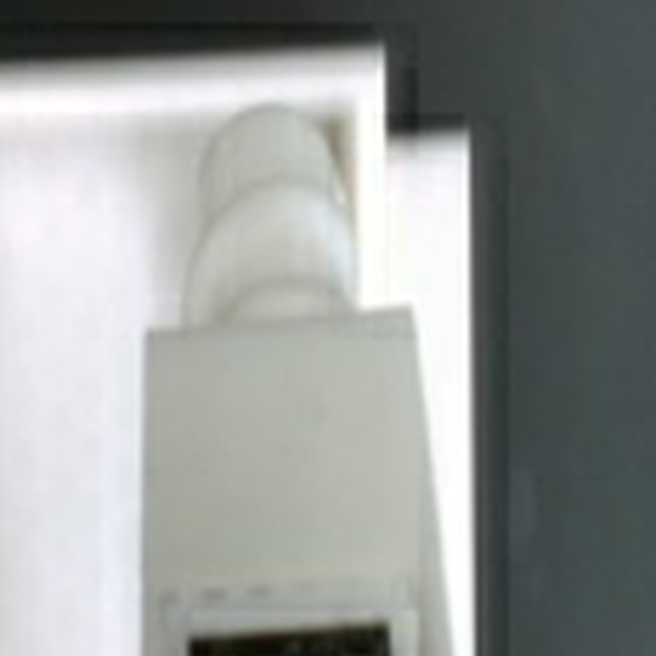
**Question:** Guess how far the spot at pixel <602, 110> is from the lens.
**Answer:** Its depth is about 256 mm.

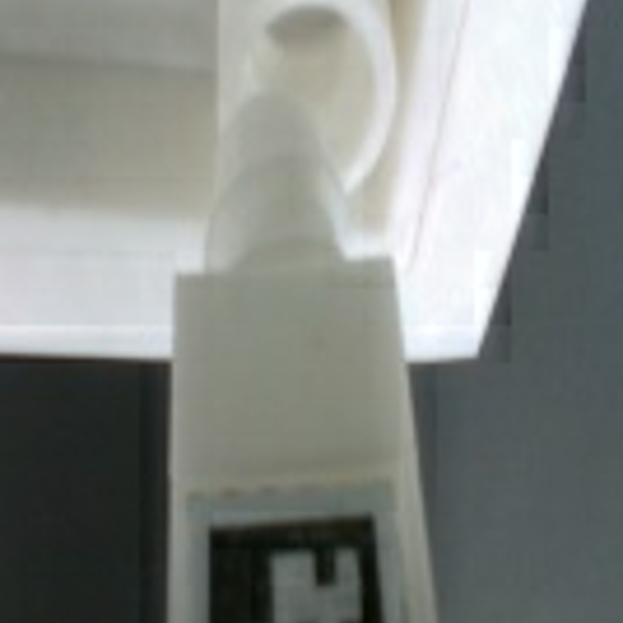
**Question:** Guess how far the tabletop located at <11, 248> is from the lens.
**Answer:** Its depth is about 145 mm.

